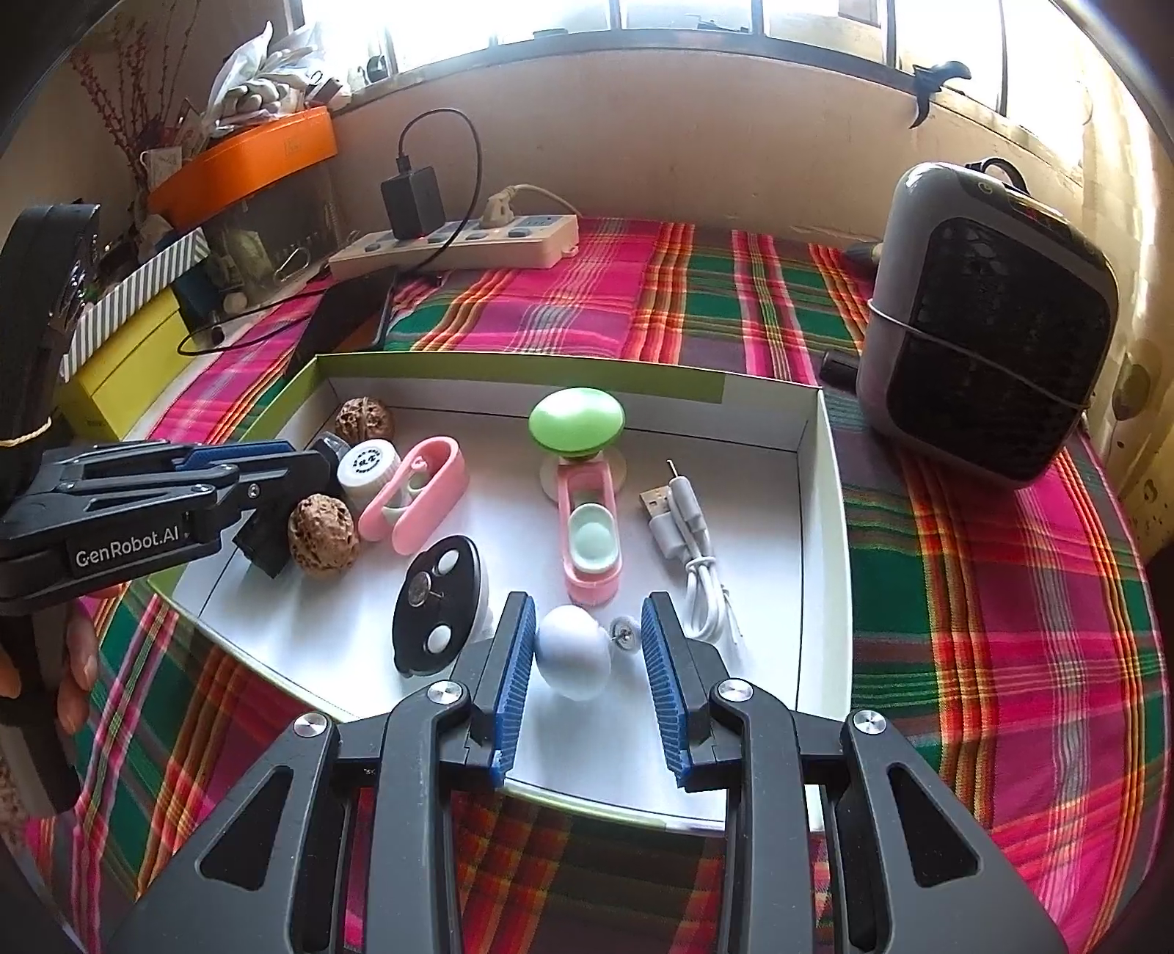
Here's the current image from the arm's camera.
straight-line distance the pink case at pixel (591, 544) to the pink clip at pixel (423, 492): 3 inches
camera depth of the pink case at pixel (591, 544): 5 inches
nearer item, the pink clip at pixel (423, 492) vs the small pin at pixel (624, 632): the small pin
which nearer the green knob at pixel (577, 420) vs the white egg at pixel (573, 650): the white egg
